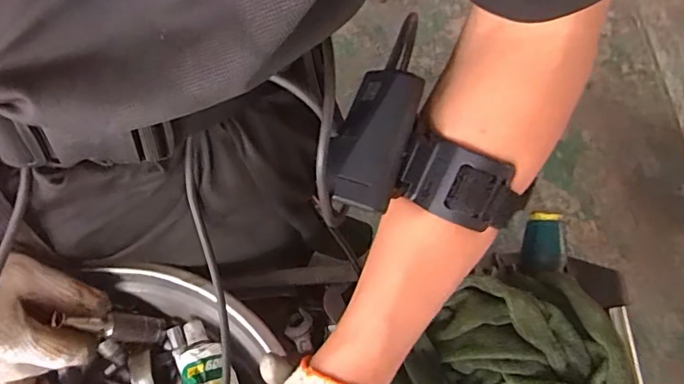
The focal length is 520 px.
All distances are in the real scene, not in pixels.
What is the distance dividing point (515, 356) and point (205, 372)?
8.40 inches

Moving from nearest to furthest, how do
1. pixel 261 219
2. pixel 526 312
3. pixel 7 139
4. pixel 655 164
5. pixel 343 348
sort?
pixel 7 139, pixel 343 348, pixel 261 219, pixel 526 312, pixel 655 164

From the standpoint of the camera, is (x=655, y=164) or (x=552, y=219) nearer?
(x=552, y=219)

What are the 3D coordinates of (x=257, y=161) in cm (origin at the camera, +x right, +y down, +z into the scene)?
(-4.8, -1.6, 28.8)

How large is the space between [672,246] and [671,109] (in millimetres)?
341

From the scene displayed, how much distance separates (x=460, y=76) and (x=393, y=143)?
46 millimetres

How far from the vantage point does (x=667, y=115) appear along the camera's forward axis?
1340 millimetres

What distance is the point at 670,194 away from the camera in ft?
4.236

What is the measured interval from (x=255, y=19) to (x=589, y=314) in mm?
304

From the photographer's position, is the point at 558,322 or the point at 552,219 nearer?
the point at 558,322

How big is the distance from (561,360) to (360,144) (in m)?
0.219

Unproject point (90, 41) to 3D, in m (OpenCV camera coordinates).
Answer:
(-0.095, -0.056, 0.194)

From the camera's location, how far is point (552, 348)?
353 millimetres

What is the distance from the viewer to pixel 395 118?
257 mm

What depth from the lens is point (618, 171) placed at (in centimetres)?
133.0

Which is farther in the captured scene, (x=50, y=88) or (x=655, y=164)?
(x=655, y=164)

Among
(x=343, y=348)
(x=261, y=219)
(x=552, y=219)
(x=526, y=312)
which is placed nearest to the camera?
(x=343, y=348)

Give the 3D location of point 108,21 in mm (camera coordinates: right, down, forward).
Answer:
(-87, -62, 193)

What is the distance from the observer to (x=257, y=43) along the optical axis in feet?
0.639

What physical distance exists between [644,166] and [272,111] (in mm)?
1284

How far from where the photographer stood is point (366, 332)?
27.0 cm

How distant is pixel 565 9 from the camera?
22.8 cm

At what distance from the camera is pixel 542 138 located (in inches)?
10.34
